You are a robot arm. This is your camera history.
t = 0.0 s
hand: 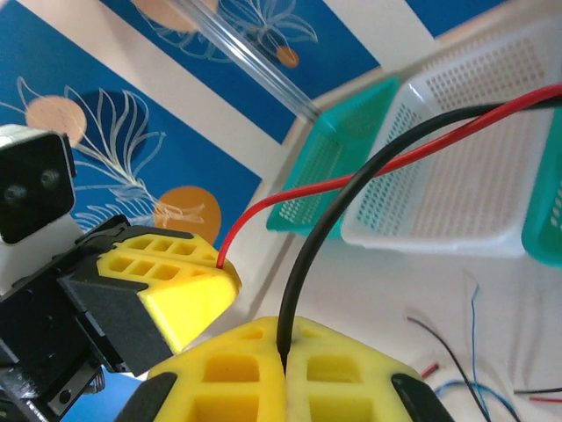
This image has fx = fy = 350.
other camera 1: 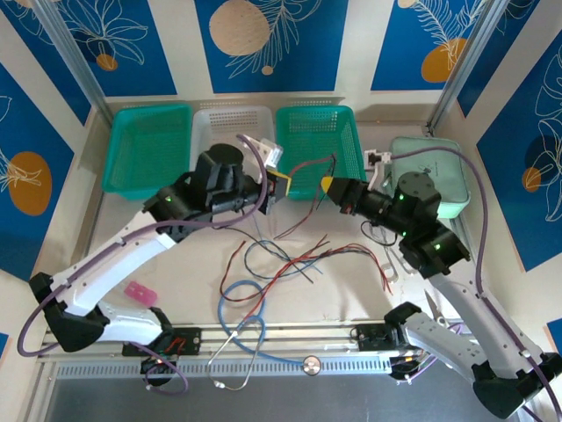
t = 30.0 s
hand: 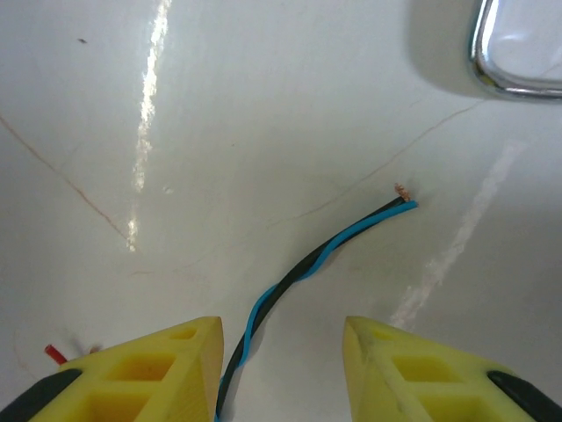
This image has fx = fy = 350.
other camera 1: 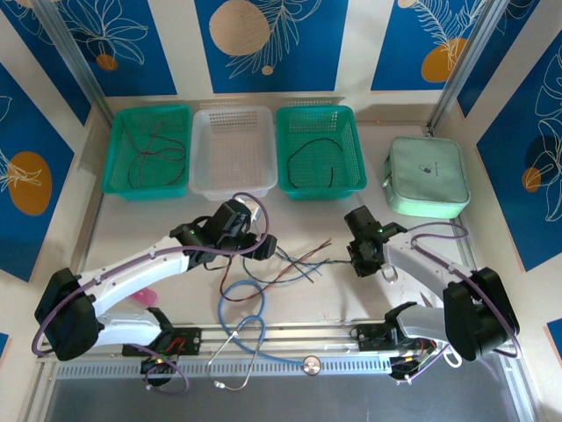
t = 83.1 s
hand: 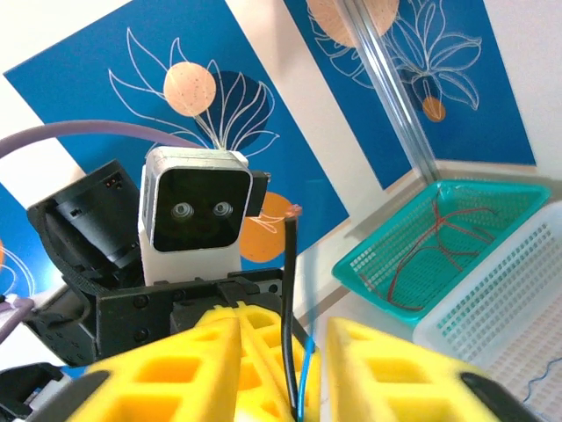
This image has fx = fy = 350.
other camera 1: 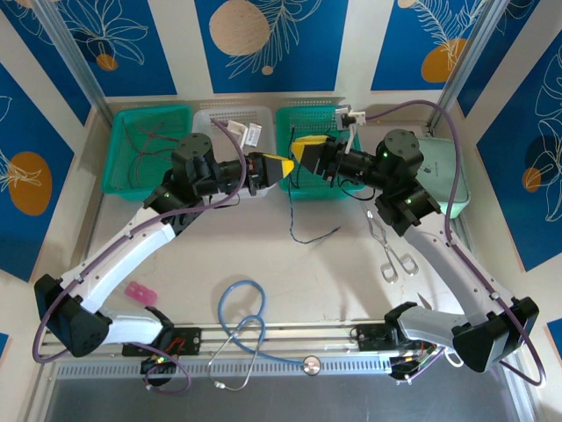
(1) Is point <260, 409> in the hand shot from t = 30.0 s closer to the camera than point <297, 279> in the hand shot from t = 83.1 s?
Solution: Yes
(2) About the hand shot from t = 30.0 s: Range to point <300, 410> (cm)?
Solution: 13.3 centimetres
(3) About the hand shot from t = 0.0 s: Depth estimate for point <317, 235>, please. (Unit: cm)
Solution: 8.1 centimetres
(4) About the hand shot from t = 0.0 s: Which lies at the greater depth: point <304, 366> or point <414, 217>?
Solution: Point <414, 217>
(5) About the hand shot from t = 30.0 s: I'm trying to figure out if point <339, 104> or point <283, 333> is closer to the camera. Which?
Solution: Point <339, 104>
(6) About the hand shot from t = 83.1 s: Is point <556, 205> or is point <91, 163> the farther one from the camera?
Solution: Point <91, 163>
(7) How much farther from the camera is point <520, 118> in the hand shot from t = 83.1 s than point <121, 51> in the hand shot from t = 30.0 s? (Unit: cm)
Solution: 48.9 centimetres
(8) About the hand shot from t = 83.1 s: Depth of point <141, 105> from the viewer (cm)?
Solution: 66.2 centimetres
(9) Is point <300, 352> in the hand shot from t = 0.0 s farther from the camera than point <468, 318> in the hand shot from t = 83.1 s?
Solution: No
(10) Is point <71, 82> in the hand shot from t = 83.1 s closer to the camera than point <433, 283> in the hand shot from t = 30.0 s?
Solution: No
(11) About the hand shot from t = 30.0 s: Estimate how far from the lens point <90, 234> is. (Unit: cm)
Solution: 12.0 centimetres
